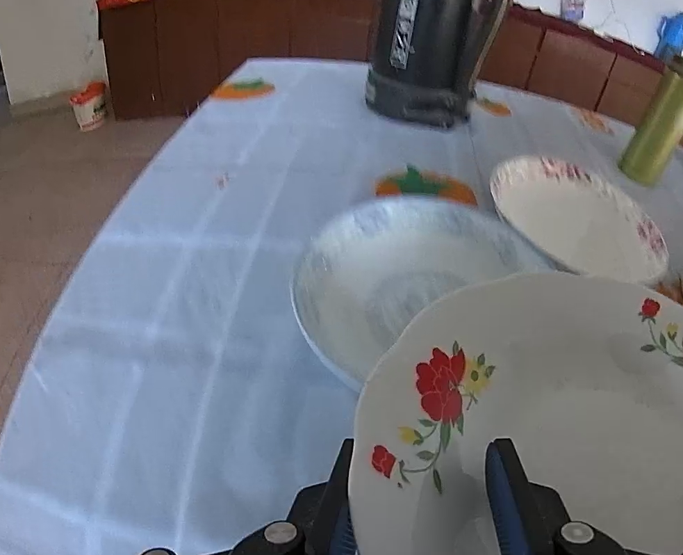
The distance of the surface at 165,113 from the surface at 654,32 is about 296.3 cm.
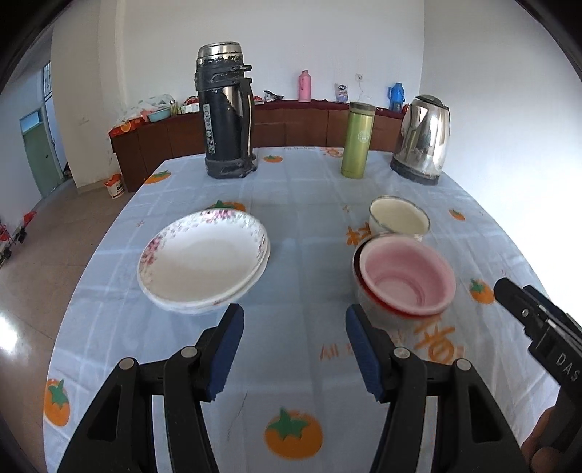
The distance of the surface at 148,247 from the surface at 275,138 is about 203.5 cm.
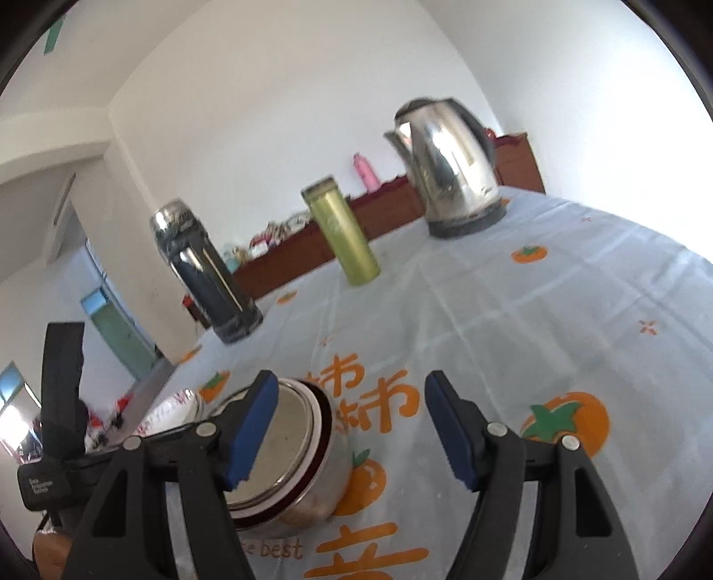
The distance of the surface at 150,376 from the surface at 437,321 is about 600.9 cm.
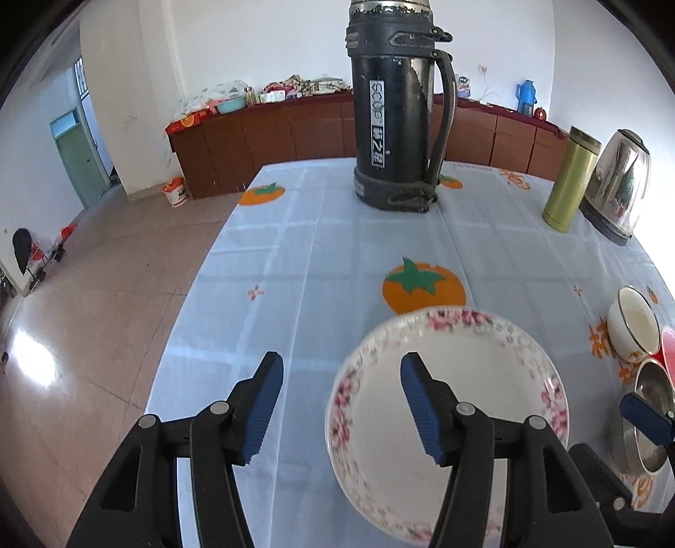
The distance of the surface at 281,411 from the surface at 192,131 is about 245.7 cm.
